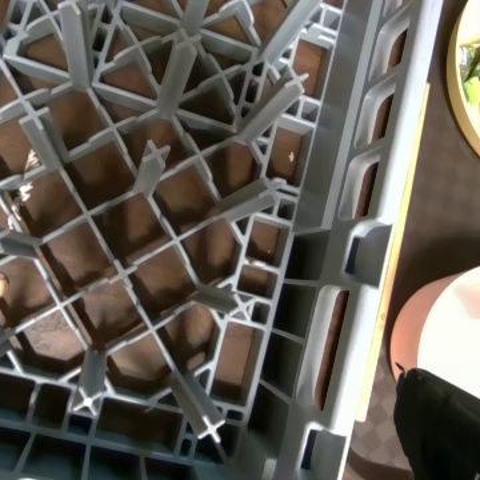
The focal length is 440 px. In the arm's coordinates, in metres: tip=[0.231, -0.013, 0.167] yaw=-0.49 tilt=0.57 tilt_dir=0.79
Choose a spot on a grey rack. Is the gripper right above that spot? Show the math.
Grey rack: at (271, 434)
Going straight down, the gripper lands at: (131, 319)
Gap right in the picture ≈ 0.078 m
Gap up in the picture ≈ -0.061 m
Picture right, in the arm's axes = (cos(yaw), sin(yaw)) = (cos(-0.49), sin(-0.49)) = (0.882, -0.471)
Picture up, in the arm's axes = (-sin(yaw), cos(yaw)) = (0.471, 0.882)
Move = gap right · picture right + gap up · picture up = 0.078 · (0.882, -0.471) + (-0.061) · (0.471, 0.882) = (0.040, -0.091) m
New position = tip + move = (0.231, -0.013) + (0.040, -0.091) = (0.271, -0.104) m
Length of the move = √(0.040² + (-0.091)²) = 0.099 m
Lined up (within 0.02 m)? 0.099 ≥ 0.02, so no
